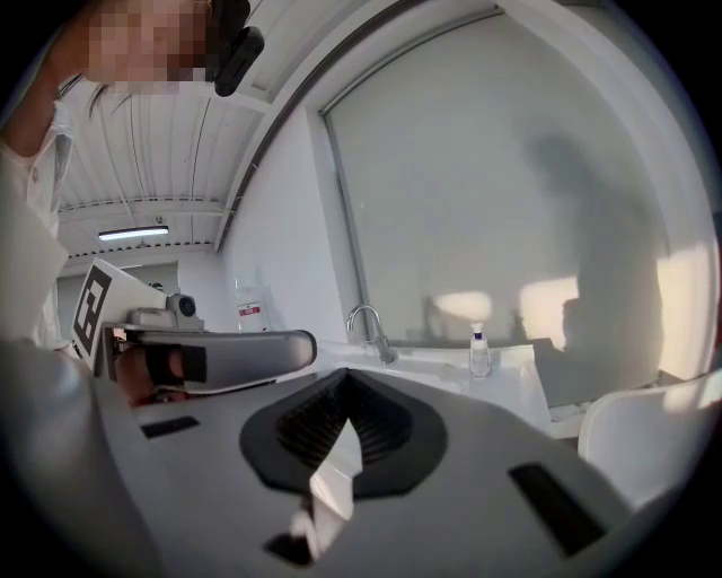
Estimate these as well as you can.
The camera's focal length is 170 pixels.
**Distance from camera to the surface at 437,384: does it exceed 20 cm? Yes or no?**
Yes.

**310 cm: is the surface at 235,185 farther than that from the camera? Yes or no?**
No.

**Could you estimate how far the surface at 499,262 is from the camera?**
Approximately 51.1 cm.

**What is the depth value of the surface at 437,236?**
Approximately 64.9 cm.

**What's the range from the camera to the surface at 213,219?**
Approximately 234.6 cm.

